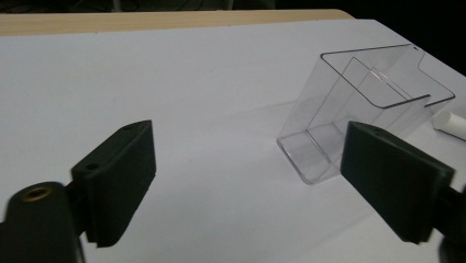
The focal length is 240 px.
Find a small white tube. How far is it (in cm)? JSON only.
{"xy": [448, 123], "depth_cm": 30.1}
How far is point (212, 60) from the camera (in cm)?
32.0
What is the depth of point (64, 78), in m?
0.248
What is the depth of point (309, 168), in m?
0.223
